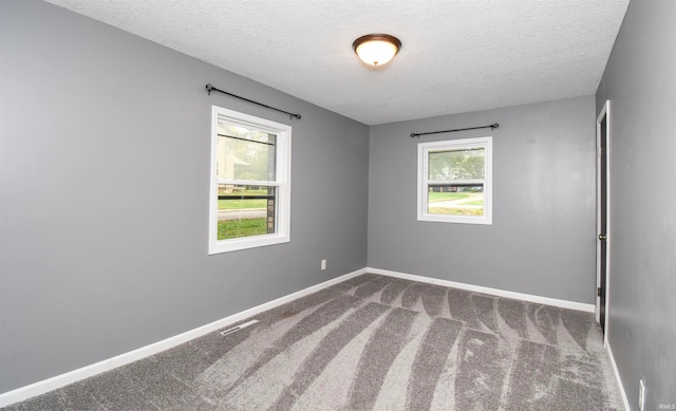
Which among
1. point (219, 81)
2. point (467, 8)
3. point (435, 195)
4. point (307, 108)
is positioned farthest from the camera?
point (435, 195)

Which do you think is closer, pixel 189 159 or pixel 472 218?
pixel 189 159

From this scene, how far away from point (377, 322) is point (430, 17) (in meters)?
2.69

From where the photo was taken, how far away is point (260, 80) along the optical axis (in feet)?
11.1

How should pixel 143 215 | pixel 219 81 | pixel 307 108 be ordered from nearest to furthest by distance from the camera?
pixel 143 215
pixel 219 81
pixel 307 108

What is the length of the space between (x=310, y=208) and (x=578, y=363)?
3033 mm

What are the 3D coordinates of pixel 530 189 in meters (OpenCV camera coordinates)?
(2.41, -0.20, 4.01)

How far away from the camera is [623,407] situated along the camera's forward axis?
6.40 ft

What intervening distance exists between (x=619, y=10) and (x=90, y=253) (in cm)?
385

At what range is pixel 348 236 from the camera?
489cm

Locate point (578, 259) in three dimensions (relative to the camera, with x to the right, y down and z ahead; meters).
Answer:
(2.80, 0.63, 3.73)

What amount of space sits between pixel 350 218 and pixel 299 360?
2.68 meters

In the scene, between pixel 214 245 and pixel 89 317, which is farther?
pixel 214 245

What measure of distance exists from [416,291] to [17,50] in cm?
437

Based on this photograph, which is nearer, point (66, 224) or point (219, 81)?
point (66, 224)

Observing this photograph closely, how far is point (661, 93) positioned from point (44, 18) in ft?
11.2

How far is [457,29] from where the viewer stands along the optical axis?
2.29m

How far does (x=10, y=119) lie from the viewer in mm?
1902

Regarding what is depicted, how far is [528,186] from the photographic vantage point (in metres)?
4.02

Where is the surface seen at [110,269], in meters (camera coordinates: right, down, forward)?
(-1.67, 0.47, 2.35)

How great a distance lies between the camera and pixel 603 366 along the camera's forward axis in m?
2.43

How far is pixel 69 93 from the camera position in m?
2.13

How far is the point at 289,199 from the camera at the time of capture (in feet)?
12.6
